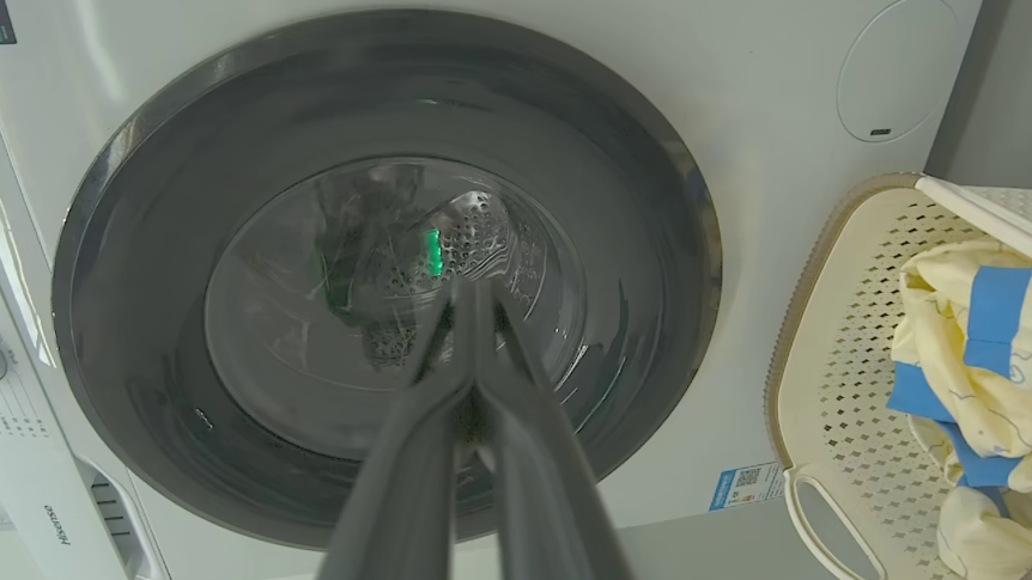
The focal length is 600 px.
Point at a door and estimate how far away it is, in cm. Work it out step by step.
Location: (143, 291)
Edge pixels: (59, 346), (704, 187)
Span in pixels = √((704 - 59)² + (346 - 187)²) = 664 px
Physical span ≈ 41.4 cm
Depth = focal length × physical span / span in pixels = 600 × 41.4 / 664 = 37.4 cm
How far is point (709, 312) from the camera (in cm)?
43.6
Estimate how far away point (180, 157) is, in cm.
33.2
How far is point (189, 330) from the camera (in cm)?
40.8
